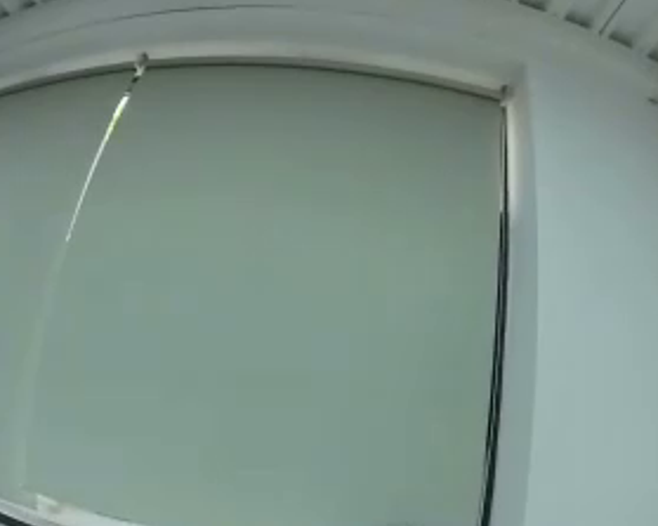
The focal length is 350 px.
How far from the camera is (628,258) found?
101.0 centimetres

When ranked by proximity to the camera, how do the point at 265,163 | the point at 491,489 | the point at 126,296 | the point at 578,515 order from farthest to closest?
1. the point at 265,163
2. the point at 126,296
3. the point at 491,489
4. the point at 578,515

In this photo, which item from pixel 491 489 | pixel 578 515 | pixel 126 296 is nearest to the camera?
pixel 578 515

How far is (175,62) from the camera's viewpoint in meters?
1.672

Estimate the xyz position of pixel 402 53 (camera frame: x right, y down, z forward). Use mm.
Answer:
(283, -927, 1513)

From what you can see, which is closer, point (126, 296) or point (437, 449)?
point (437, 449)

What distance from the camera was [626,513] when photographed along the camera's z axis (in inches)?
26.24

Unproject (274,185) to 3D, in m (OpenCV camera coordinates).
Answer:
(-0.201, -0.290, 1.373)

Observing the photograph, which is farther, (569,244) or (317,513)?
(569,244)

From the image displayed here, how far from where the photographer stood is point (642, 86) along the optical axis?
133.1 cm

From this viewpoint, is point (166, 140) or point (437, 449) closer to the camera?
point (437, 449)

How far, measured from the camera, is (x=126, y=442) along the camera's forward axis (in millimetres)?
1039

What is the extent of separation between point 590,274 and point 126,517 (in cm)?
175.8

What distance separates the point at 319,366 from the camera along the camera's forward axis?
3.648ft

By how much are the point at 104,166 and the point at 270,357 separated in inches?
43.33

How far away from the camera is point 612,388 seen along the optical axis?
2.736 ft

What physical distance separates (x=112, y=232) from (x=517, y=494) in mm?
1675

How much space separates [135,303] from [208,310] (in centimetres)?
28.0

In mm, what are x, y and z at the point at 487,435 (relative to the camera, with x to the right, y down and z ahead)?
(524, 560, 1008)

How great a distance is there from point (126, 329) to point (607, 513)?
1696 mm

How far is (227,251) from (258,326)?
0.972 feet

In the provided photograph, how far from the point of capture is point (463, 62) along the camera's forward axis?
4.857ft

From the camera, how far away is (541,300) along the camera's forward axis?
956 mm
